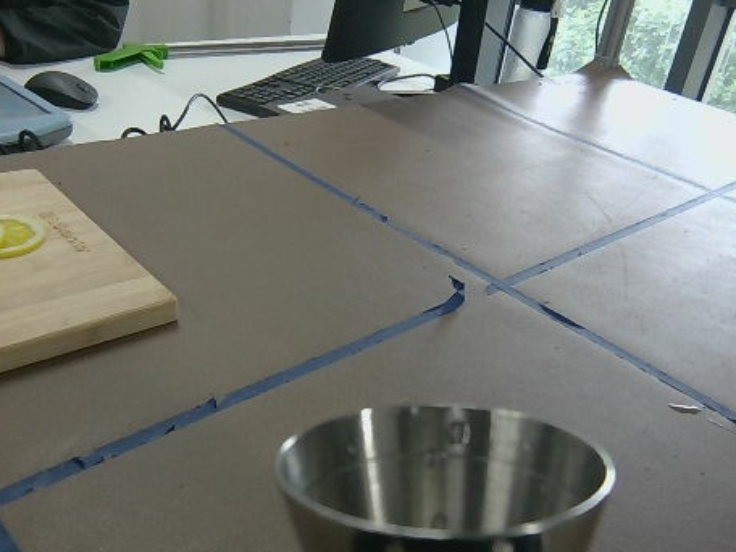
Query: which one is more distant pixel <365, 486> or pixel <683, 489>
Tell me briefly.
Result: Looks like pixel <683, 489>.
Query: How far into the scene is pixel <509, 507>, counting from the camera? Tell me briefly.
Result: 131 millimetres, roughly.
Query: Would you say pixel <322, 107> or pixel <433, 276> is farther from the camera? Tell me briefly.
Result: Pixel <322, 107>, by depth.
Query: Tell me how far it is between pixel <509, 507> and pixel <255, 121>. Answer in a sentence.
Result: My estimate is 776 millimetres.
Query: At what distance from the camera does pixel <255, 121> appear? Answer in a sentence.
Result: Pixel <255, 121> sits about 861 millimetres away.
Query: For this image, determine the depth of pixel <612, 546>. Tell me briefly.
Result: 372 millimetres from the camera.
Query: Pixel <433, 276> to pixel <322, 107>, how far? Tell me briefly.
Result: About 530 millimetres, straight-line.
